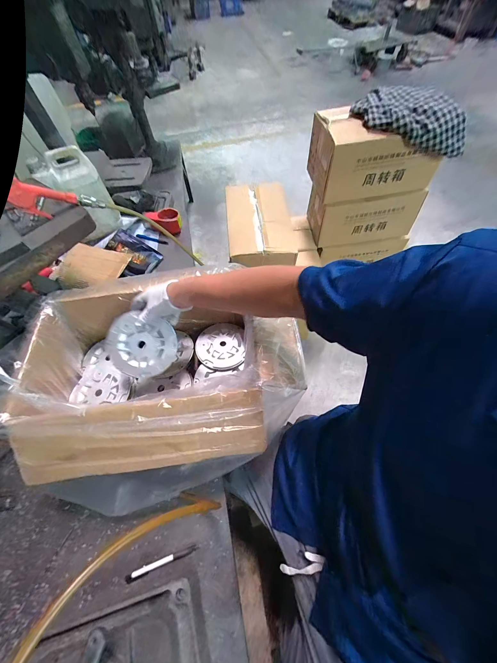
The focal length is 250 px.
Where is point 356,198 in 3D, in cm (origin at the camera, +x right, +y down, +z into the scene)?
(42.4, -52.0, 97.5)

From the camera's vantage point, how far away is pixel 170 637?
1.328 feet

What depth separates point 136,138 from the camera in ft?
5.01

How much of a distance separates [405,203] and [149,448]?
4.008 ft

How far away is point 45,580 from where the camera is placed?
48.1cm

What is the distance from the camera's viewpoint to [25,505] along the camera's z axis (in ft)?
1.77

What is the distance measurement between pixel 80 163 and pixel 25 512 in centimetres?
93.3

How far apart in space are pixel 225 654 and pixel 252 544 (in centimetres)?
47.5

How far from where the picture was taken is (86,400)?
561mm

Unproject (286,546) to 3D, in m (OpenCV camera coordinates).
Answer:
(0.075, 0.423, 0.490)

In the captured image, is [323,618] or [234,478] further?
[234,478]

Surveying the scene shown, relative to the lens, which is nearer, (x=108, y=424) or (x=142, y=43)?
(x=108, y=424)

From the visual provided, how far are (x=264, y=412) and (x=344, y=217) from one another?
37.07 inches

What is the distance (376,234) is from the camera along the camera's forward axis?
1.14 meters

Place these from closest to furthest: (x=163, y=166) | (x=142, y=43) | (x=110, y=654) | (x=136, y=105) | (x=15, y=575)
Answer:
(x=110, y=654), (x=15, y=575), (x=142, y=43), (x=136, y=105), (x=163, y=166)

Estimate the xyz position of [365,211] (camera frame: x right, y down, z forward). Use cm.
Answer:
(47.6, -48.7, 101.4)

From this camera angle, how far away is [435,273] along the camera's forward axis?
0.20 m

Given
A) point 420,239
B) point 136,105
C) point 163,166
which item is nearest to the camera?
point 136,105

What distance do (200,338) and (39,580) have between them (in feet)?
1.85

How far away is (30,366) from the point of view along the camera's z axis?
0.47 metres

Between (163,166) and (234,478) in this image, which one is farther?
(163,166)

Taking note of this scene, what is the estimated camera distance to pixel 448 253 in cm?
19.4

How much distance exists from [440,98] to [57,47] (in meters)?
1.20
